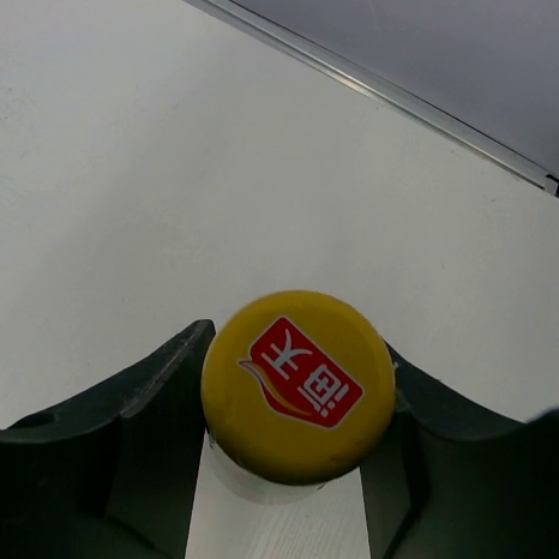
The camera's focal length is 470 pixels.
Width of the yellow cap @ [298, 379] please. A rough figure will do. The width across the yellow cap @ [298, 379] works out to 3 centimetres.
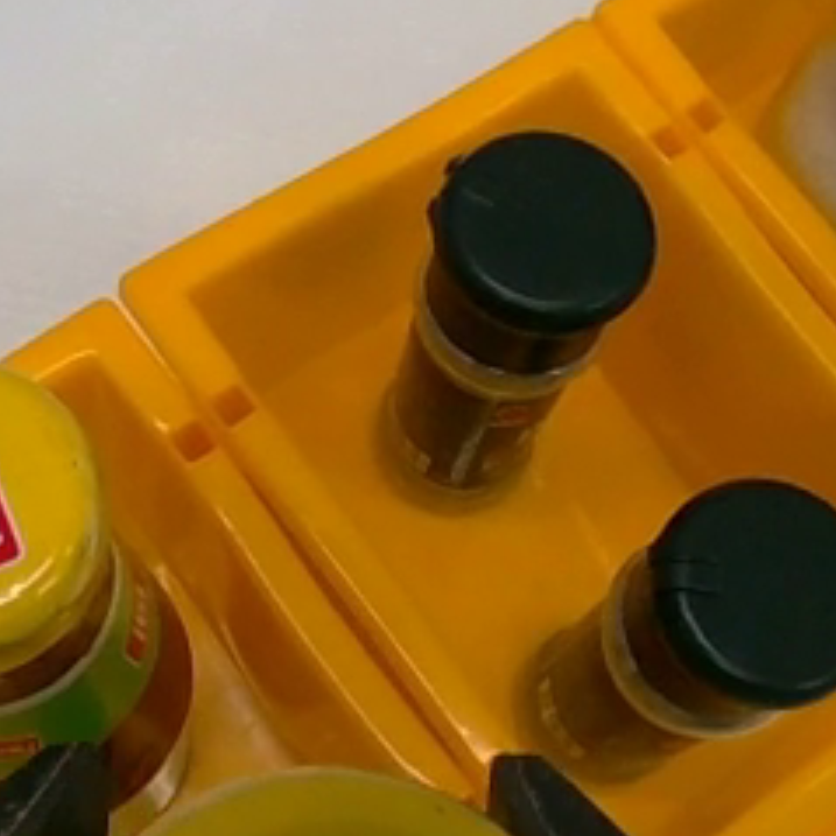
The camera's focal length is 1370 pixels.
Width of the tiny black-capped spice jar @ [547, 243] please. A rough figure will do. The width across the tiny black-capped spice jar @ [547, 243] works out to 3 centimetres.
